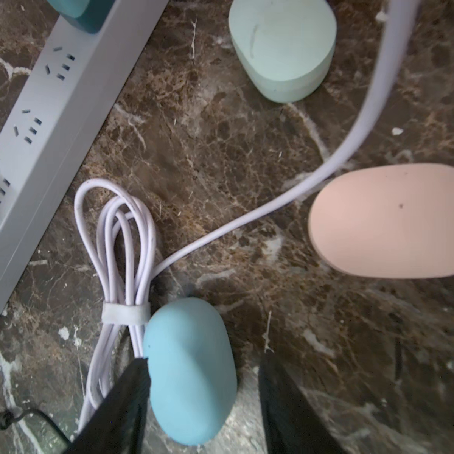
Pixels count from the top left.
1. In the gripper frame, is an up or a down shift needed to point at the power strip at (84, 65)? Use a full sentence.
To aim directly at the power strip at (84, 65), the end effector must shift, in its own frame, up.
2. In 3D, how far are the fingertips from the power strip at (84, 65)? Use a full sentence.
The separation between the fingertips and the power strip at (84, 65) measures 16.6 centimetres.
